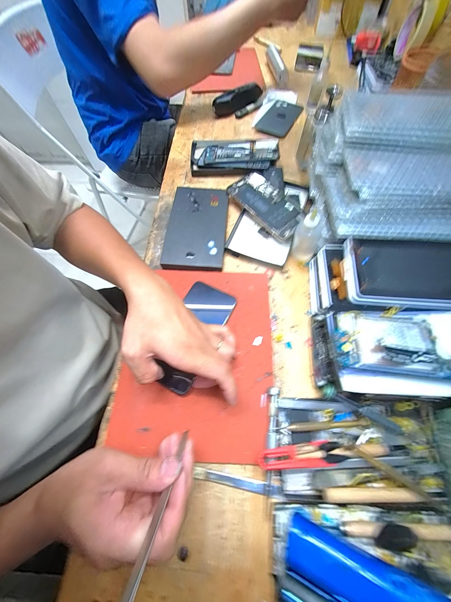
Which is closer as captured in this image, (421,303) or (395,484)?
(395,484)

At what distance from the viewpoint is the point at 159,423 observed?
26.8cm

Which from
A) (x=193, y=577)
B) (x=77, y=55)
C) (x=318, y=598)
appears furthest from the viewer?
(x=77, y=55)

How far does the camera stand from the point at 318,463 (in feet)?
0.771

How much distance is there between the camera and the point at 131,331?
0.768 ft

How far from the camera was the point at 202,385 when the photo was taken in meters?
0.277

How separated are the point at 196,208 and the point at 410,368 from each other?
382mm

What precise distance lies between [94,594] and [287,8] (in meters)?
0.868

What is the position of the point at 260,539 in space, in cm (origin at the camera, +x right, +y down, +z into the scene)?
(3.6, 24.8, 22.8)

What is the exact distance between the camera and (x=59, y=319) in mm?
295

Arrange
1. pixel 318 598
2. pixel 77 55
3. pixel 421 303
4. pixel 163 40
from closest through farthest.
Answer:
pixel 318 598, pixel 421 303, pixel 163 40, pixel 77 55

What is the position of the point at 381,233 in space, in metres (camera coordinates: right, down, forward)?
(0.206, -0.089, 0.291)

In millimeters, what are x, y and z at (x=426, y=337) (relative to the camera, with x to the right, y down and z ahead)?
(231, 42, 252)

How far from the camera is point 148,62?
427 millimetres

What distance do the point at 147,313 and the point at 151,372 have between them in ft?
0.211

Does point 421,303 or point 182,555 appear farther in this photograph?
point 421,303

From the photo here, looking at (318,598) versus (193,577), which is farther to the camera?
(193,577)

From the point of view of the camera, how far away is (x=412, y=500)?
0.219 m

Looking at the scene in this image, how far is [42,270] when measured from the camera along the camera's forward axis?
26.2cm

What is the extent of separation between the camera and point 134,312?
24.3cm

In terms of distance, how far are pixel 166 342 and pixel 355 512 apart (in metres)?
0.268

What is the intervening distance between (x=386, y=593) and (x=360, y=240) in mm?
349

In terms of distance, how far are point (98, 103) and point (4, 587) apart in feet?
3.299
